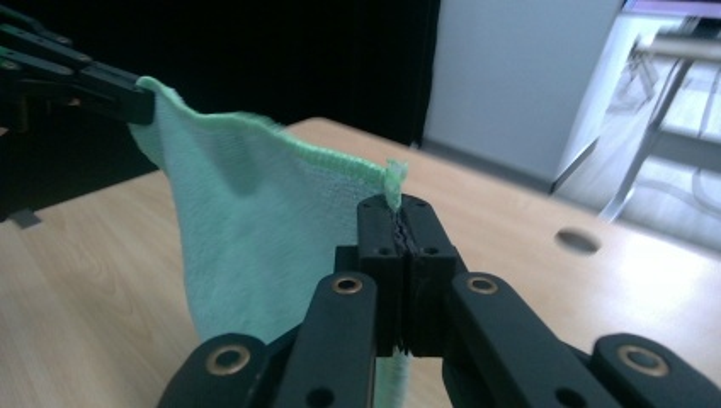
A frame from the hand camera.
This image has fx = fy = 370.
<question>Who's closer to the camera, pixel (43, 223) or pixel (244, 82)?</question>
<answer>Pixel (43, 223) is the nearer one.</answer>
<question>Give me the range from the camera to pixel (541, 158). In mm, please.</question>
<answer>I'd say 1748 mm.</answer>
<question>Which one is more distant from the lens: pixel (169, 39) or pixel (405, 89)?</question>
<answer>Pixel (405, 89) is deeper.</answer>
<question>the depth at pixel (453, 374) (mm)?</question>
<answer>That's 71 mm.</answer>
